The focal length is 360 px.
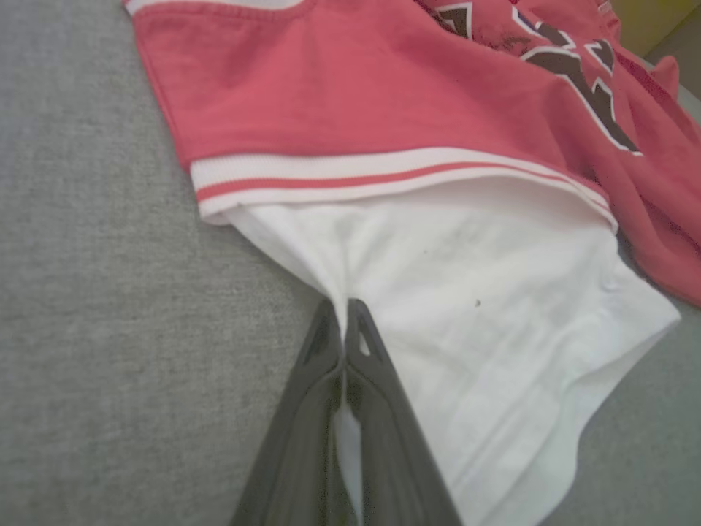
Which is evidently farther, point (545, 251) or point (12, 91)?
point (545, 251)

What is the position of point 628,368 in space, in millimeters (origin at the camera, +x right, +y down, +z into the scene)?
(100, 38, 126)

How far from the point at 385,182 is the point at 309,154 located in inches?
1.04

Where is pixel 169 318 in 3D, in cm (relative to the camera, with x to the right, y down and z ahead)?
(-4.2, 1.3, 8.1)

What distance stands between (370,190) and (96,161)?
7.7 cm

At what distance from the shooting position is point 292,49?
134 mm

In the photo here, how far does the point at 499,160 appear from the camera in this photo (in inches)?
5.26

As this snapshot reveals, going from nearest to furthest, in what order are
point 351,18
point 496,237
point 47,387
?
point 47,387 < point 496,237 < point 351,18

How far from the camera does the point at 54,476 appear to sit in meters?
0.062

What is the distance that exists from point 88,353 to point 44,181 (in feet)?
0.147

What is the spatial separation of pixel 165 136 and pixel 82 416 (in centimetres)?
7.5

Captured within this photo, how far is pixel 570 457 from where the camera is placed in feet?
0.350

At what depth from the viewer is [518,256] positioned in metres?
0.127

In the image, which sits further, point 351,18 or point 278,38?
point 351,18

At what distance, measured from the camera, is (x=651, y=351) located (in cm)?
14.4

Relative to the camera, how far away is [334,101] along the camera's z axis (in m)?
0.130

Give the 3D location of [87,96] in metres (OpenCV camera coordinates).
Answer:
(-0.074, -0.047, 0.098)

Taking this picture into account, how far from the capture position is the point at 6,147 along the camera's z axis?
84 millimetres

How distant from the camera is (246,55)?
12.6 centimetres

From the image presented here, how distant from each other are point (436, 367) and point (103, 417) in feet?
0.269

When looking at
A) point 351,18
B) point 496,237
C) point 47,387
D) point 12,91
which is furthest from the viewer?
point 351,18

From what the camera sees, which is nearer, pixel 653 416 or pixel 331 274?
pixel 331 274

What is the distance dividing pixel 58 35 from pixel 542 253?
0.173 metres
